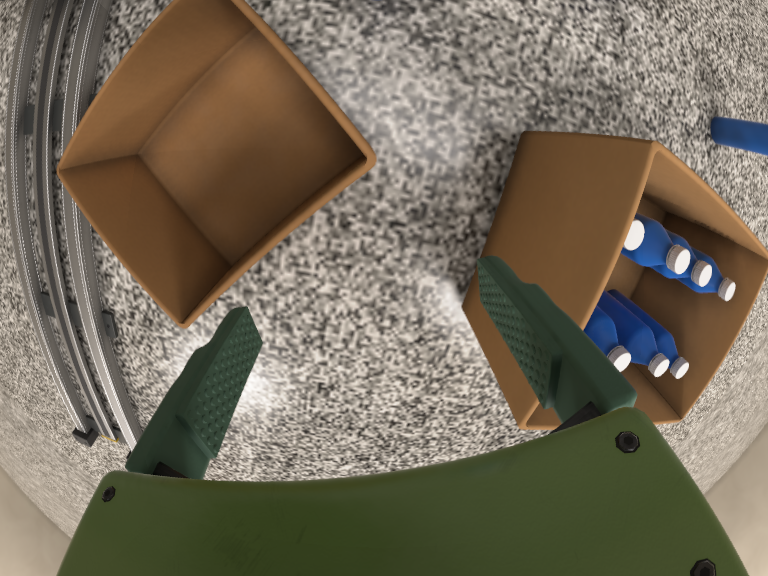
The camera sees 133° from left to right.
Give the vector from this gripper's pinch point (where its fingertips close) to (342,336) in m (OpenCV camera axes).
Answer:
(-0.060, 0.074, 0.400)

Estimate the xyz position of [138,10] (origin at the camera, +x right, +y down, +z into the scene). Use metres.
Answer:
(-0.386, -0.436, 0.281)

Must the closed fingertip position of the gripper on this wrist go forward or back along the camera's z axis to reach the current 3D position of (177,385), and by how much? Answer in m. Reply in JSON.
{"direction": "back", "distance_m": 0.052}

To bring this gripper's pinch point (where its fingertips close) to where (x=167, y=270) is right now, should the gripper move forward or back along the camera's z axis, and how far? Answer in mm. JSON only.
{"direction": "forward", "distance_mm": 194}

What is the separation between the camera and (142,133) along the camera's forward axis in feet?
1.127

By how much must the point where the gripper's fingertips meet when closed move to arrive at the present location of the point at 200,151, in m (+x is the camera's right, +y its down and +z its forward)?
(-0.252, -0.202, 0.248)

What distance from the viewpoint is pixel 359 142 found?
0.827 ft

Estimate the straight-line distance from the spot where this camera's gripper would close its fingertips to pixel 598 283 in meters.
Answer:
0.206

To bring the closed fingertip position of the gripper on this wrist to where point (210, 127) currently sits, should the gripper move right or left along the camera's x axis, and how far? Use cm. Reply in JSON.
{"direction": "left", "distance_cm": 23.3}

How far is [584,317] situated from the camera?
0.244m

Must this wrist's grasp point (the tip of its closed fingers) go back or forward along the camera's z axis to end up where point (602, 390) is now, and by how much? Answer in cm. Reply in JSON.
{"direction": "back", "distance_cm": 8.6}

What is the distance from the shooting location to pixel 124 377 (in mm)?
579

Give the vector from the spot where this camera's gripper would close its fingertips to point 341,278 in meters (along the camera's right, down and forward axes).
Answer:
(-0.055, -0.022, 0.354)

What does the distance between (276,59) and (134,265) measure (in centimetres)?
31.3

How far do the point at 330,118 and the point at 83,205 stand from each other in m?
0.326

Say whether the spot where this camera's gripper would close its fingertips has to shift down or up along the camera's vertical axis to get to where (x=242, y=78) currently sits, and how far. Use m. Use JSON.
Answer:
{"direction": "up", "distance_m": 0.290}

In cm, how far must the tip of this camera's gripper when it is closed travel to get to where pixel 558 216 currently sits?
26.0

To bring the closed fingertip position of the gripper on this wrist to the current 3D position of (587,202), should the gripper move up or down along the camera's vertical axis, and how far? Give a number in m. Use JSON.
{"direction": "up", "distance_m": 0.086}

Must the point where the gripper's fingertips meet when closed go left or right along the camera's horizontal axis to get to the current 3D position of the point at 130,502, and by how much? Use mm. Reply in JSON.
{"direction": "left", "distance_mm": 38}

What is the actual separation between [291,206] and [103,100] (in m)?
0.288
